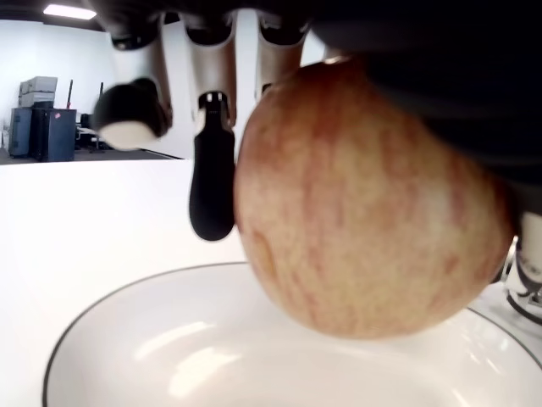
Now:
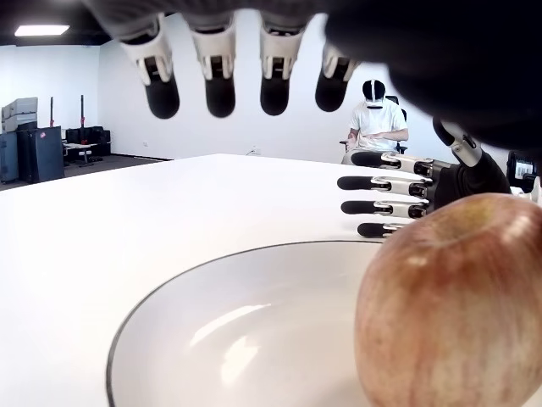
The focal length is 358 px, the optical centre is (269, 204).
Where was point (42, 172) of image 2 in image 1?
[52, 152]
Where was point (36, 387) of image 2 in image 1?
out of view
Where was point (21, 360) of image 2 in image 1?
out of view
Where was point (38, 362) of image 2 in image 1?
out of view
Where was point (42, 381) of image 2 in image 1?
out of view
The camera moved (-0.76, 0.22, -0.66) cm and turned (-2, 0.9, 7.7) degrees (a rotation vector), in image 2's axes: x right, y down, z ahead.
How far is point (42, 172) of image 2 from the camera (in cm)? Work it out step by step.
In image 1: (52, 152)
Lens distortion: too large to triangulate
Depth: about 328.4 cm
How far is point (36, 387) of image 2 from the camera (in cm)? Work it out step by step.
In image 1: out of view, so can't triangulate
Depth: about 10.6 cm
